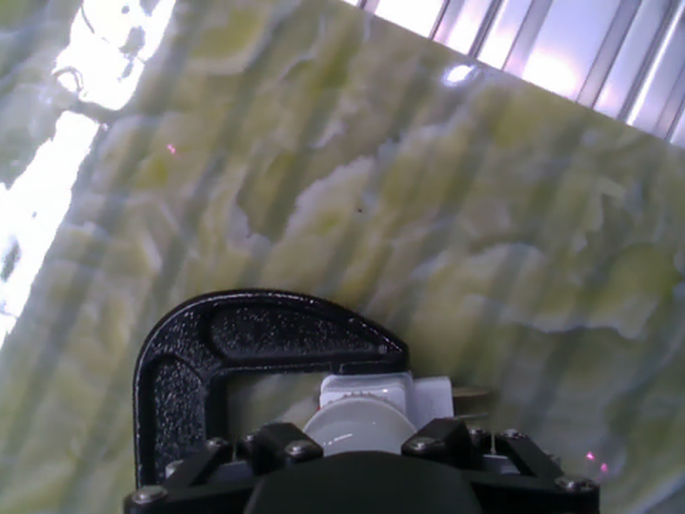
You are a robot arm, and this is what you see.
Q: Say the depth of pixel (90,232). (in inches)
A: 13 in
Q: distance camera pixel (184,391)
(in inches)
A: 13 in
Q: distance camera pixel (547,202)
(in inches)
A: 12 in
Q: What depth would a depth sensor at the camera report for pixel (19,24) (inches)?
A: 14 in
